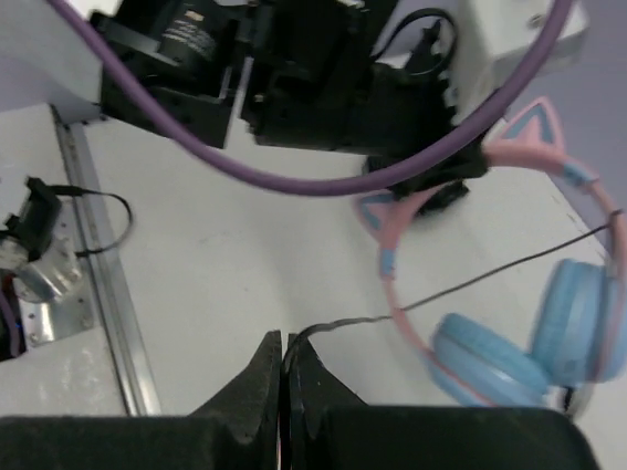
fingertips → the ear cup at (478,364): 0.217 metres
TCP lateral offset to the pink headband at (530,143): Right by 0.194 metres
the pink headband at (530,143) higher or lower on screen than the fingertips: Higher
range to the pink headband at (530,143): 0.336 metres
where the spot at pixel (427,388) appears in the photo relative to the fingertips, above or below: Below
